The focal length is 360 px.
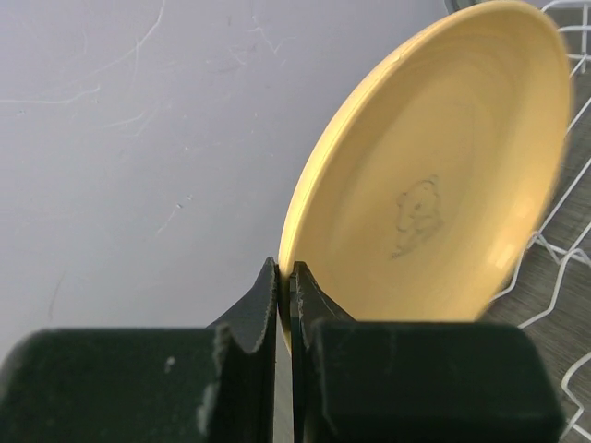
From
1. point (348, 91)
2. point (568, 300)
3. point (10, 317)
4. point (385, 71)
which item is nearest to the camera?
point (385, 71)

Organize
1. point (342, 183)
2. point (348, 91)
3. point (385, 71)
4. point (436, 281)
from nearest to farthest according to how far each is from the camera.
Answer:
1. point (385, 71)
2. point (342, 183)
3. point (436, 281)
4. point (348, 91)

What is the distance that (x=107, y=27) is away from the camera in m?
0.301

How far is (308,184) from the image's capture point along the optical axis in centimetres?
12.3

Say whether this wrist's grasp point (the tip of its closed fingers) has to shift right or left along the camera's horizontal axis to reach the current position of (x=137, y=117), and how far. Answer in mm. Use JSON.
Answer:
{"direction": "left", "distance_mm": 148}

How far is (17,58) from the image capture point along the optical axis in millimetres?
281

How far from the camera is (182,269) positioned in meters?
0.441

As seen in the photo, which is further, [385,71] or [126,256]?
[126,256]

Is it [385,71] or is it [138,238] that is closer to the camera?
[385,71]

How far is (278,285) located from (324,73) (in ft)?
1.202

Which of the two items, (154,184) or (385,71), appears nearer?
(385,71)

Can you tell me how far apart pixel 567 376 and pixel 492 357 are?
0.320 meters

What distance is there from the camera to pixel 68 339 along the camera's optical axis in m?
0.033

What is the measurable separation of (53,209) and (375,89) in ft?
1.106

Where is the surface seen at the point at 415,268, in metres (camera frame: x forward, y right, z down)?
(0.203, 0.067, 0.025)

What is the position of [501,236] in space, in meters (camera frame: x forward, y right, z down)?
(0.223, 0.128, 0.008)

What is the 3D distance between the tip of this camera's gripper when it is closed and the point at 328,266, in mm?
23

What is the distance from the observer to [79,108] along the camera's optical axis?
1.035 feet

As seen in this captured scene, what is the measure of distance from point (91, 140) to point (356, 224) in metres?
0.283

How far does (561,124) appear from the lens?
0.190 meters

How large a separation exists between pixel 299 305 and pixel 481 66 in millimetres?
140

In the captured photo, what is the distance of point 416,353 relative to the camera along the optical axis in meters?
0.033

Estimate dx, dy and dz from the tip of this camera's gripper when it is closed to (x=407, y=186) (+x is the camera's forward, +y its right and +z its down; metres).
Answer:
(0.025, 0.057, -0.036)

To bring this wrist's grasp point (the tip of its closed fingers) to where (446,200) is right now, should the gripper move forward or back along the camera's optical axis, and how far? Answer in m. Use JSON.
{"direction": "forward", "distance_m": 0.045}

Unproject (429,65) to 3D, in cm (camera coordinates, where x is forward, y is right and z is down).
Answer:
(14.6, 5.4, -6.4)

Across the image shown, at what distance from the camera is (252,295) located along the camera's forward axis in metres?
0.102

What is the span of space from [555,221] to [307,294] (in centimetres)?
31.6
